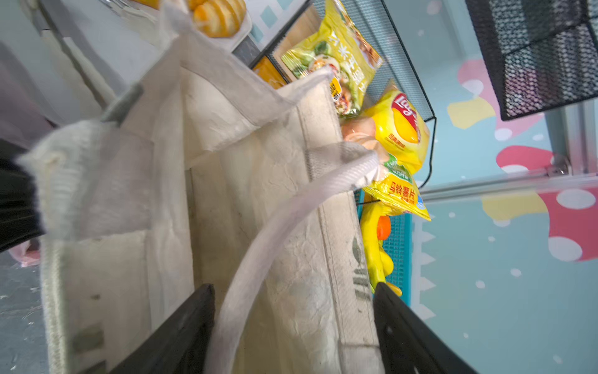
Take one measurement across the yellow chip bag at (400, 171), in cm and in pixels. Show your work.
Real size: about 15.2 cm
Edge pixels: (375, 104), (416, 214)
Apparent size = sqrt((416 - 375)^2 + (214 - 104)^2) = 117 px
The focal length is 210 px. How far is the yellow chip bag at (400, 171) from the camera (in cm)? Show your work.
Depth = focal length * real size / apparent size = 210 * 15.2 / 117 = 27.3 cm
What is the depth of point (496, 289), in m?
0.421
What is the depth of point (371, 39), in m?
0.412
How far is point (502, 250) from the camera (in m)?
0.451
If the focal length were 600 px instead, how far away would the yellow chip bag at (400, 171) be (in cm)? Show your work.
Depth = focal length * real size / apparent size = 600 * 15.2 / 117 = 77.9 cm
